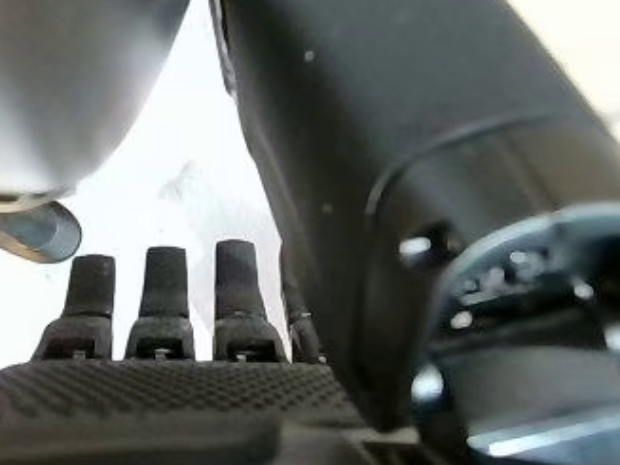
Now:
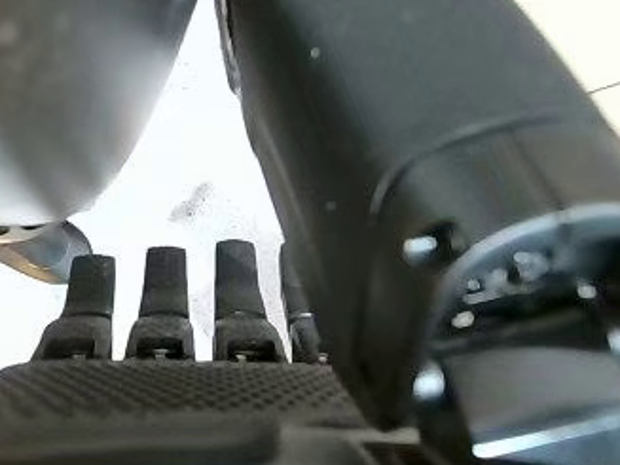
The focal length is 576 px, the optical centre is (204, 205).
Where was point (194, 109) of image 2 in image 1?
[180, 88]
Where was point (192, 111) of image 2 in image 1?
[178, 89]
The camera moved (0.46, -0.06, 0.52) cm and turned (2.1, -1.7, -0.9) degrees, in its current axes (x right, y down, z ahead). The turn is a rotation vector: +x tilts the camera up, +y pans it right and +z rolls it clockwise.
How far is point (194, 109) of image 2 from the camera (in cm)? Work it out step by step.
Match in image 1: (180, 88)
Lens distortion: small
Corrected for the turn = (180, 88) rotated by (-2.1, 1.7, 0.9) degrees = (199, 110)
Disparity in x = 199 − 194 = 5 px, too small to triangulate
Depth ≈ 61.4 cm
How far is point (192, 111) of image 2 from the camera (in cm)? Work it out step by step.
Match in image 1: (178, 89)
Lens distortion: small
Corrected for the turn = (178, 89) rotated by (-2.1, 1.7, 0.9) degrees = (197, 111)
Disparity in x = 197 − 192 = 5 px, too small to triangulate
Depth ≈ 61.3 cm
